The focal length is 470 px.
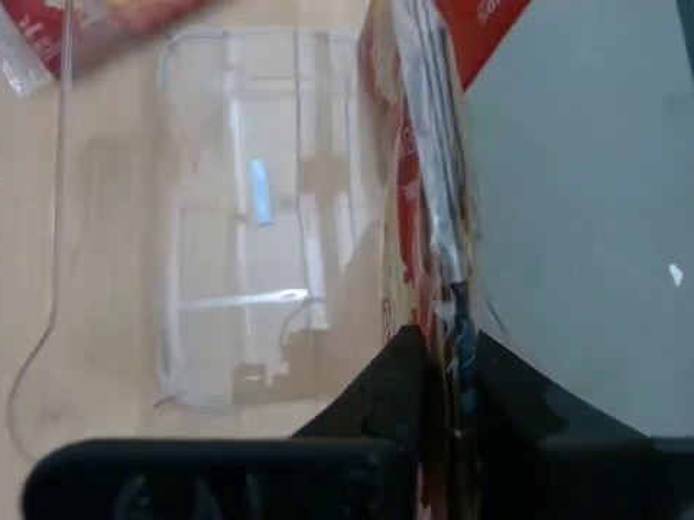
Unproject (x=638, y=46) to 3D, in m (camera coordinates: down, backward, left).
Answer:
(-0.162, -0.334, -0.221)

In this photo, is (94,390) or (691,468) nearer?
(691,468)

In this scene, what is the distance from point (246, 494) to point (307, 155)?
26.5cm

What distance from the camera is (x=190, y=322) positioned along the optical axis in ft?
0.864

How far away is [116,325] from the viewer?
261 mm

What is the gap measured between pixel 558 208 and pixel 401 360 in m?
0.261

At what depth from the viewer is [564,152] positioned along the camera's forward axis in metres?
0.311

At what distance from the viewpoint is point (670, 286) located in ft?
0.981

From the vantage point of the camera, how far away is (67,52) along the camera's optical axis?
0.278 meters

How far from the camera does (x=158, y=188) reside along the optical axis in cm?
27.8

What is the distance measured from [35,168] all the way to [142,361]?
12.5 centimetres

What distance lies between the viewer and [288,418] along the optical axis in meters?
0.257

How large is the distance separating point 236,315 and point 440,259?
201 millimetres

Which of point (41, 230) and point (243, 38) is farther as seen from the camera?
point (243, 38)

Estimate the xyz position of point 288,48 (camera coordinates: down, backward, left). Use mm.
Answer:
(-135, -302, 37)

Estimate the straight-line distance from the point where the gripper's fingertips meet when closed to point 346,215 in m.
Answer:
0.182

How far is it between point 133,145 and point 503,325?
24.4 centimetres

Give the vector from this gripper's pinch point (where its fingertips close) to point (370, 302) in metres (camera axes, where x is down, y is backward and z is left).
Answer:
(0.006, -0.166, 0.005)

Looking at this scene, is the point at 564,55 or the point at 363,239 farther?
the point at 564,55

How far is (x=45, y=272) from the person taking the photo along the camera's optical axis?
0.865 ft

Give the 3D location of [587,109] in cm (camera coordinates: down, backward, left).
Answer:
(-10.8, -32.0, -17.2)

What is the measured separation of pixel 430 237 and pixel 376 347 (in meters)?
0.191

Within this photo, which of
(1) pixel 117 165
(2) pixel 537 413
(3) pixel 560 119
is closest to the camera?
(2) pixel 537 413

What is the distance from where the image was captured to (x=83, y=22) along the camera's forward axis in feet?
0.914

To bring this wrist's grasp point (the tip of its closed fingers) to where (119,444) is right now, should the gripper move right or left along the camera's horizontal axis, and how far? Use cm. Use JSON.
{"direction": "left", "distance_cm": 3.7}

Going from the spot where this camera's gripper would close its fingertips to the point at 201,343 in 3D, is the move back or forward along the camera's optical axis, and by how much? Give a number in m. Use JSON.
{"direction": "forward", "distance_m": 0.154}

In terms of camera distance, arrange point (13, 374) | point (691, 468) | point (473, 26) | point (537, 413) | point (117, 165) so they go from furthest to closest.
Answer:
point (117, 165)
point (13, 374)
point (473, 26)
point (537, 413)
point (691, 468)
